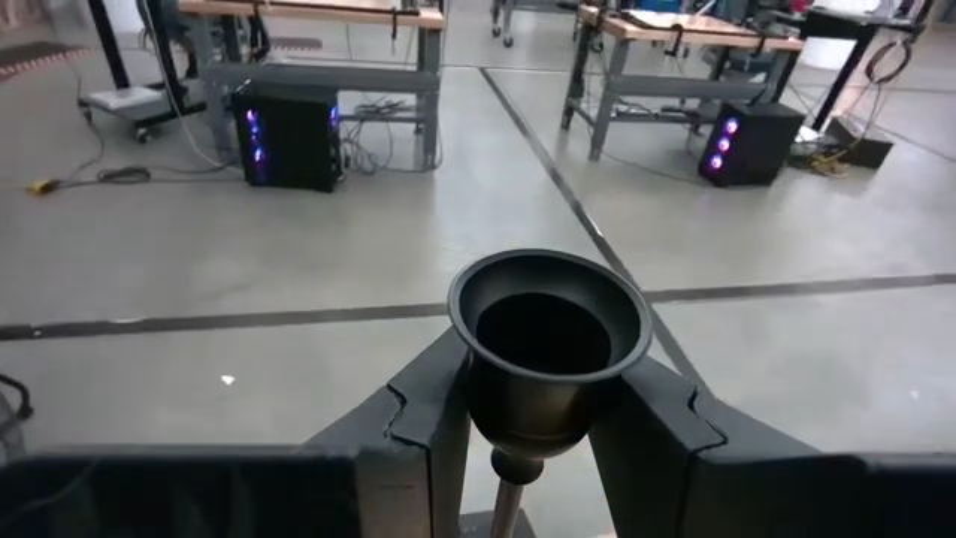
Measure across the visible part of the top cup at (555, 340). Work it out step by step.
Real size ≈ 3.5 cm
Edges: (536, 249), (576, 439)
Size in pixels = √((576 - 536)² + (439 - 249)²) = 194 px
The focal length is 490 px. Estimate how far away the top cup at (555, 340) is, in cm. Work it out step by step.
Depth = focal length · real size / size in pixels = 490 · 3.5 / 194 = 8.8 cm
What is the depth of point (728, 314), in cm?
208.4
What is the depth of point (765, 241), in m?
2.629
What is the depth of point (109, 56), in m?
2.891
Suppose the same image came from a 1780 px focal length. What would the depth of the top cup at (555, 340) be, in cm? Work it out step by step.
Depth = focal length · real size / size in pixels = 1780 · 3.5 / 194 = 32.1 cm
